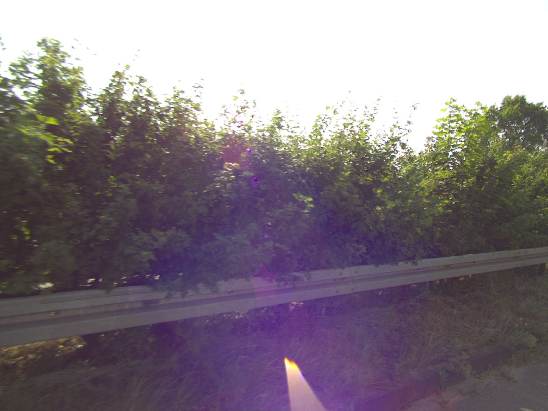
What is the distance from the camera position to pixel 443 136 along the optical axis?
19.9ft

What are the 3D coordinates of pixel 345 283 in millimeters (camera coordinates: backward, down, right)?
(-3672, 811, 772)

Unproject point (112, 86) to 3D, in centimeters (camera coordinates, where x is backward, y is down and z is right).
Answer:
(-274, -95, -134)

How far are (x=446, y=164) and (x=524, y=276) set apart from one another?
2.75 m

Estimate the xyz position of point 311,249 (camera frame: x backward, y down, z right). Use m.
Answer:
(-3.19, 0.39, 0.35)

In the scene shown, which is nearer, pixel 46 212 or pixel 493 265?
pixel 46 212

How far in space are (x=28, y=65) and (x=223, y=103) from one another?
1.53m

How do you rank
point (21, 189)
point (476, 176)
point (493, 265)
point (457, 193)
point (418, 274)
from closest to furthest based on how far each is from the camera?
point (21, 189) < point (418, 274) < point (457, 193) < point (493, 265) < point (476, 176)

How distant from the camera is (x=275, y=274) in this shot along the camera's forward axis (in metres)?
2.91

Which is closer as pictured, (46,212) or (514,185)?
(46,212)

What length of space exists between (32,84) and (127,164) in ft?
2.46

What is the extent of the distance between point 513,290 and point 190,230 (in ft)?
17.4

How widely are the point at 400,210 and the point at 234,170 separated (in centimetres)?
187

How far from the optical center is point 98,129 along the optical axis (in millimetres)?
2687

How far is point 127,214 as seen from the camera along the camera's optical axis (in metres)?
2.18

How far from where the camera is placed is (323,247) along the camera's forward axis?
11.2 ft

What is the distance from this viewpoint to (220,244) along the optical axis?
2542 millimetres

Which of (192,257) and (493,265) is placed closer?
(192,257)

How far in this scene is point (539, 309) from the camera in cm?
457

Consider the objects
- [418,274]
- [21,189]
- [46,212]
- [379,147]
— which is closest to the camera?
[21,189]

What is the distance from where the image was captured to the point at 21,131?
176 cm

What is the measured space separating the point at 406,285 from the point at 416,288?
168 mm

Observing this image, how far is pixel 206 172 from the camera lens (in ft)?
9.17
